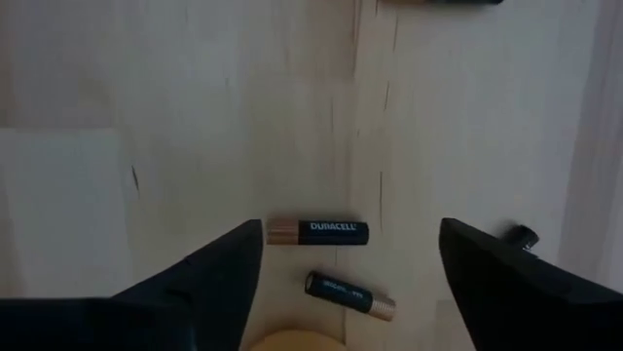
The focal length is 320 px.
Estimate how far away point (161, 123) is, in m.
0.121
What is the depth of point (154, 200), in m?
0.126
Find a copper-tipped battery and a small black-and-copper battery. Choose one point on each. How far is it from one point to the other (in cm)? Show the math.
Copper-tipped battery: at (290, 232), depth ≈ 13.2 cm
Small black-and-copper battery: at (325, 288), depth ≈ 13.9 cm
Offset across the image ≈ 3.0 cm
Depth offset = 13.9 − 13.2 = 0.7 cm
Total distance = √(offset across the image² + depth offset²) = √(3.0² + 0.7²) = 3.1 cm
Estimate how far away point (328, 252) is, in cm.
14.2
